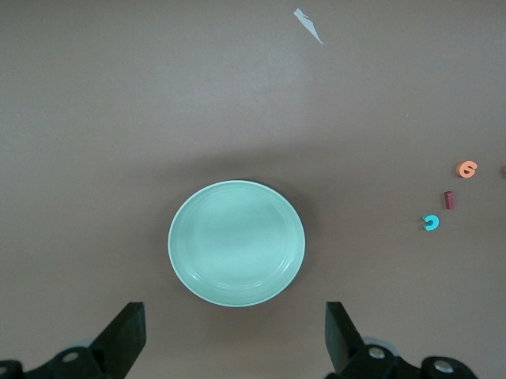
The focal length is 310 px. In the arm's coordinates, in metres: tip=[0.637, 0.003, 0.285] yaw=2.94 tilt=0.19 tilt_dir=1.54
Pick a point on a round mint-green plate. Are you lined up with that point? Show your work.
Round mint-green plate: at (238, 242)
Where the gripper would land: (241, 185)
Offset right in the image: about -0.008 m
Offset up in the image: about -0.092 m
Image right, in the arm's axes = (cos(yaw), sin(yaw)) = (cos(2.94), sin(2.94)) = (-0.980, 0.200)
Image up, in the arm's axes = (-sin(yaw), cos(yaw)) = (-0.200, -0.980)
Move = offset right * image right + offset up * image up = -0.008 * (-0.980, 0.200) + (-0.092) * (-0.200, -0.980) = (0.026, 0.089) m
Goal = tip + move = (0.637, 0.003) + (0.026, 0.089) = (0.663, 0.092) m
Length of the move = sqrt(0.026^2 + 0.089^2) = 0.093 m
Lined up (within 0.02 m)? 0.093 >= 0.02, so no
